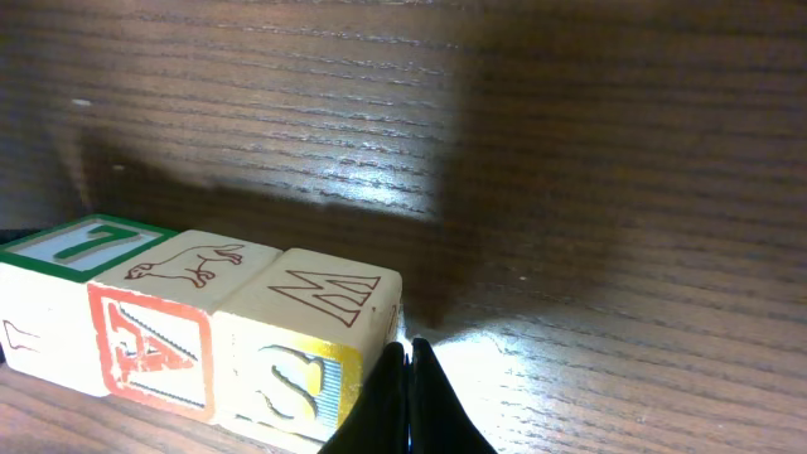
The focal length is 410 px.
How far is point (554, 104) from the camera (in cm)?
7.8
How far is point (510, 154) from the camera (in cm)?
8.3
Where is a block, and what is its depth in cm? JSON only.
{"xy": [52, 260], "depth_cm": 9.1}
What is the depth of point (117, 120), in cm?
10.2
